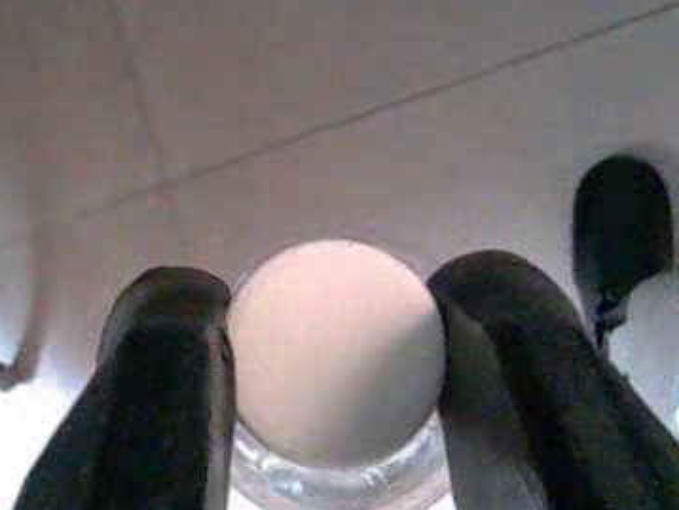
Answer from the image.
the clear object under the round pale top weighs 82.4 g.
**Is the camera closer to the surface at <217, 122> than to the surface at <329, 444>? (yes/no)**
No.

**Depth reading at the round pale cap at pixel <334, 351>? [inches] Leave out the unit.**
3.5

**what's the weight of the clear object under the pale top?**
82.4 g

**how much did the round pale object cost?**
i can't tell its price from a photo.

**I want to know how far the surface at <406, 116> is from the camera. [inches] Leave out the unit.**
23.6

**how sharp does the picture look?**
it's fairly soft and grainy, without much fine detail.

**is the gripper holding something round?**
yes, it is

